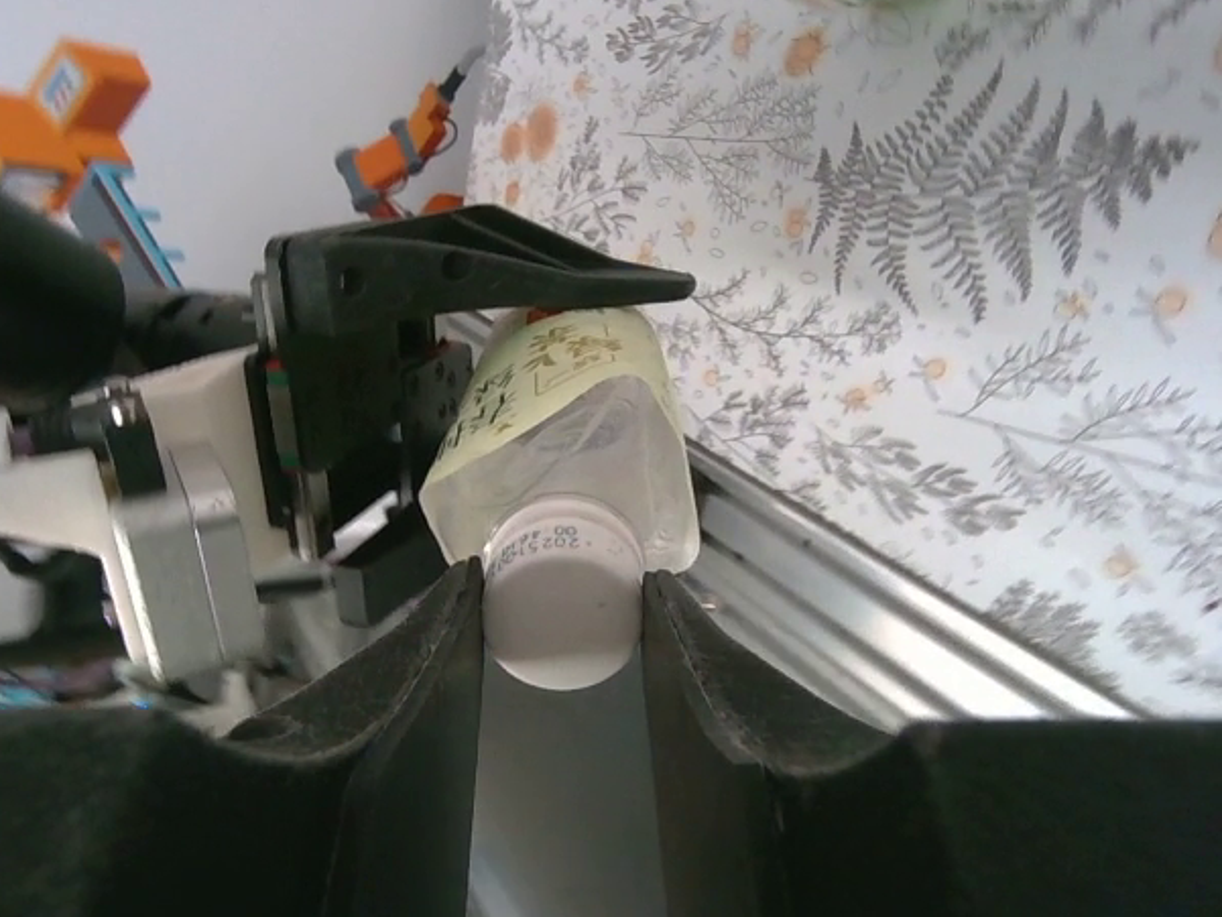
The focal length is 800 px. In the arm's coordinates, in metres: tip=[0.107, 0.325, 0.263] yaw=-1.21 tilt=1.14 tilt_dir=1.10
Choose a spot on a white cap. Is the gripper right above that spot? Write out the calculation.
White cap: pixel (564, 558)
Spot straight below the gripper: (1146, 483)
Gap right in the image ≈ 0.010 m (as if seen from straight overhead; perspective puts the point's pixel left of the landing spot)
Gap up in the image ≈ 0.008 m (as if seen from straight overhead; perspective puts the point's pixel below the landing spot)
Image right, in the arm's axes = (cos(yaw), sin(yaw)) = (cos(-1.21), sin(-1.21)) = (0.353, -0.936)
Image up, in the arm's axes = (-sin(yaw), cos(yaw)) = (0.936, 0.353)
Move = gap right · image right + gap up · image up = 0.010 · (0.353, -0.936) + 0.008 · (0.936, 0.353) = (0.011, -0.007) m
New position = tip + move = (0.107, 0.325) + (0.011, -0.007) = (0.118, 0.318) m
Length of the move = √(0.011² + (-0.007)²) = 0.013 m
Lined up (within 0.02 m)? 0.013 < 0.02, so yes
